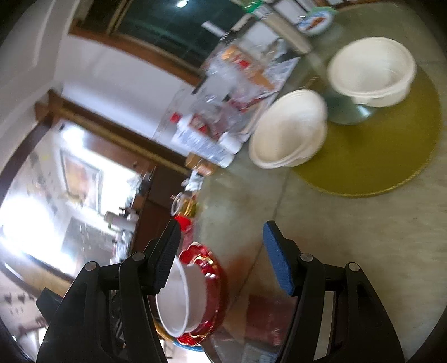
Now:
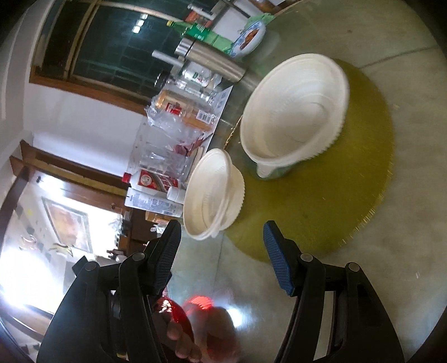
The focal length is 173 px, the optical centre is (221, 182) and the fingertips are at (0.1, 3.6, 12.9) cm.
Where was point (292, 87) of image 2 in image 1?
[367, 60]
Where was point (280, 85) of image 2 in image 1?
[357, 55]
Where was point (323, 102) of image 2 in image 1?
[391, 74]
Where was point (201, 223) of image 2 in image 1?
[274, 154]
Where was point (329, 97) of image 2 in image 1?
[396, 72]
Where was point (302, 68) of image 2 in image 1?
[377, 47]
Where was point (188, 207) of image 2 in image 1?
[260, 139]
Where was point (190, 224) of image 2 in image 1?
[260, 153]
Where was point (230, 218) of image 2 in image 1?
[305, 155]
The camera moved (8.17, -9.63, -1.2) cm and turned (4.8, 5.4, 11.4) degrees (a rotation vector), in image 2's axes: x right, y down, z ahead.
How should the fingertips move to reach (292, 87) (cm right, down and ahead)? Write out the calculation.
Match in image 1: (367, 60)
Lens distortion: too large to triangulate
Depth ≈ 19.2 cm
Right of the camera ≈ 9.6 cm
Down from the camera ≈ -12.8 cm
Offset = (right, down, depth) - fingertips = (9.6, -12.8, 19.2) - (0.1, 3.6, 12.9) = (9.5, -16.4, 6.3) cm
Would closing now pinch that exact spot? no
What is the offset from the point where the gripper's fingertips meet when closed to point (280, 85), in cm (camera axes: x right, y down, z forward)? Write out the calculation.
Match in image 1: (357, 55)
Lens distortion: too large to triangulate
Depth ≈ 19.6 cm
Right of the camera ≈ 7.9 cm
Down from the camera ≈ -13.1 cm
Offset = (right, down, depth) - fingertips = (7.9, -13.1, 19.6) - (0.1, 3.6, 12.9) = (7.8, -16.7, 6.7) cm
Would closing now pinch that exact spot? no
